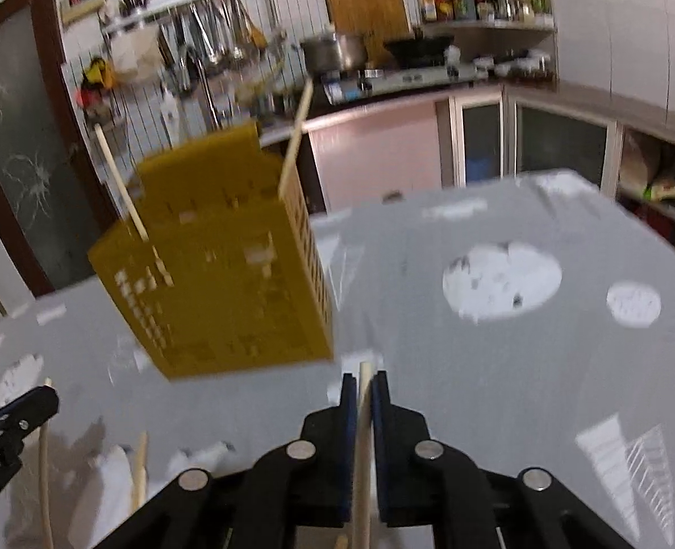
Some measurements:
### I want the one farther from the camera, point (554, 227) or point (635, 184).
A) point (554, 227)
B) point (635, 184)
B) point (635, 184)

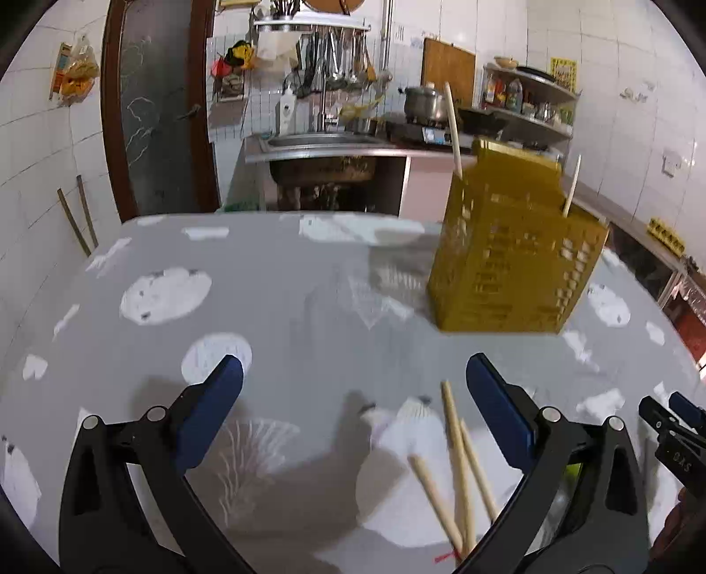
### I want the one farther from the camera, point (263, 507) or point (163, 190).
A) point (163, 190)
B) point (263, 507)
A) point (163, 190)

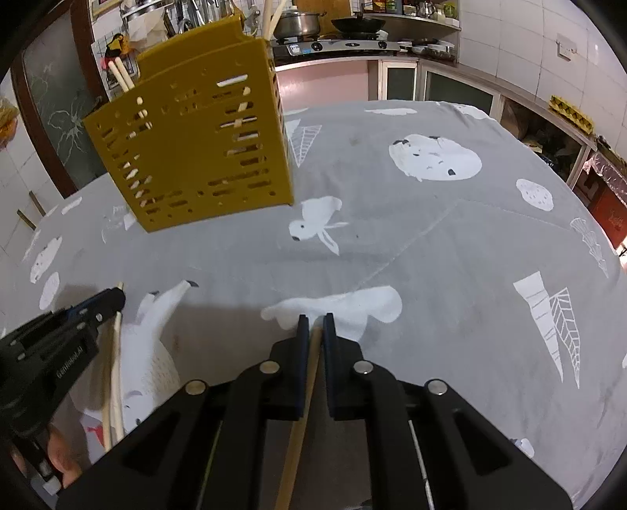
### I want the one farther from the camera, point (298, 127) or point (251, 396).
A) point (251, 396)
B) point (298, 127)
B) point (298, 127)

